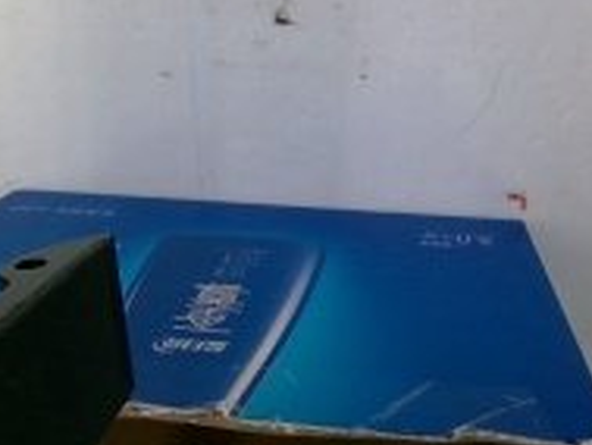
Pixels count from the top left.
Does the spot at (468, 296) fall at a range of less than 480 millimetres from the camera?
Yes.
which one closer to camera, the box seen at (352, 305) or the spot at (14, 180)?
The box seen at (352, 305).
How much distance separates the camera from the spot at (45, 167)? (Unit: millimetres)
341 millimetres.
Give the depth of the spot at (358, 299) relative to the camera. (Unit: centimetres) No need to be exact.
24 centimetres.
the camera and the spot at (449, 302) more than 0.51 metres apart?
No.
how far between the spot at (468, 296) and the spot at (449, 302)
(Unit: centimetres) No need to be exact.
1 centimetre.
